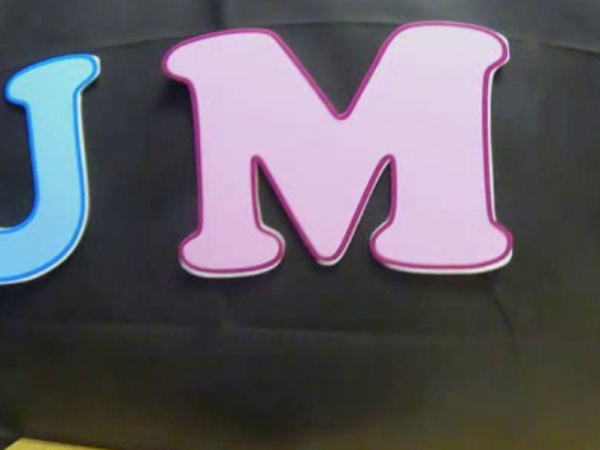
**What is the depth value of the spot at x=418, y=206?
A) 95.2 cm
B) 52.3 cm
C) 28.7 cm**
B) 52.3 cm

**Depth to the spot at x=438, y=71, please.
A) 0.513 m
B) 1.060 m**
A) 0.513 m

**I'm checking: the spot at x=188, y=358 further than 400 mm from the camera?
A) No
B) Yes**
B) Yes

